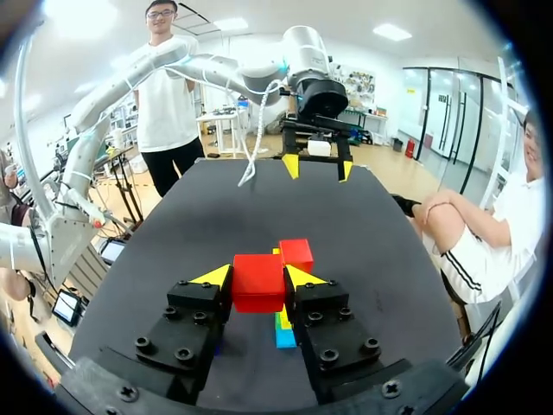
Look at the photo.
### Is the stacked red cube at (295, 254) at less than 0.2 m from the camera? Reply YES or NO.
YES

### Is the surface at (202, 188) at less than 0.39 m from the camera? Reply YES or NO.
NO

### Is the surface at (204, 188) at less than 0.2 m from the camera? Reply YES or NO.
NO

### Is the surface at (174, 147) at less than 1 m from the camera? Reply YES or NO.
YES

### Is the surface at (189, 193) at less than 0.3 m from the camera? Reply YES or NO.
NO

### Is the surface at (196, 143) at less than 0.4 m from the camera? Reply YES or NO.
NO

